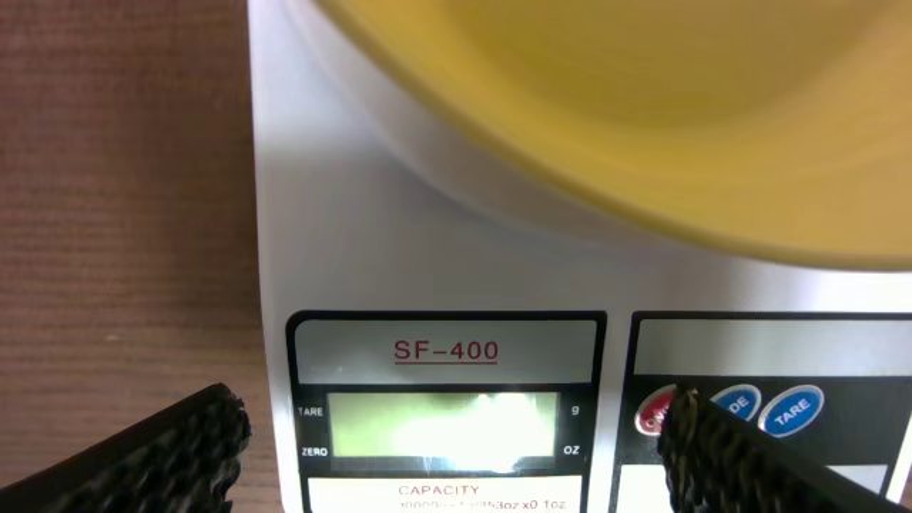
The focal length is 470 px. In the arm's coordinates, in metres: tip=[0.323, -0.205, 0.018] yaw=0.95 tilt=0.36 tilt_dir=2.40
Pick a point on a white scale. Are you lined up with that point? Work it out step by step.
White scale: at (482, 342)
Where the gripper would land: (453, 405)
Error right in the picture: about 0.006 m
Error up in the picture: about 0.015 m
Picture right, in the arm's axes = (cos(yaw), sin(yaw)) = (cos(0.95), sin(0.95)) = (0.582, 0.813)
Picture up, in the arm's axes = (-sin(yaw), cos(yaw)) = (-0.813, 0.582)
Move = error right * picture right + error up * picture up = 0.006 * (0.582, 0.813) + 0.015 * (-0.813, 0.582) = (-0.009, 0.014) m
Target = tip + move = (0.323, -0.205) + (-0.009, 0.014) = (0.314, -0.191) m
Distance to move = sqrt((-0.009)^2 + 0.014^2) = 0.017 m
Lined up (within 0.02 m)? 0.017 < 0.02, so yes
